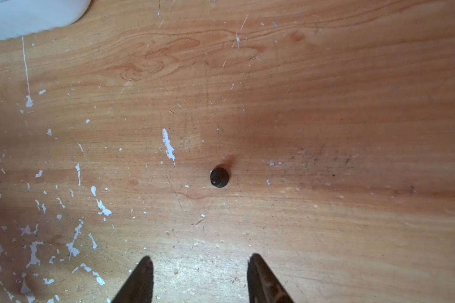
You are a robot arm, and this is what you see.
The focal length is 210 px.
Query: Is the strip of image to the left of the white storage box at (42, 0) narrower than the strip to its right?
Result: Yes
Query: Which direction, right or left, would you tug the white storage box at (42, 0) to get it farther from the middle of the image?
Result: Left
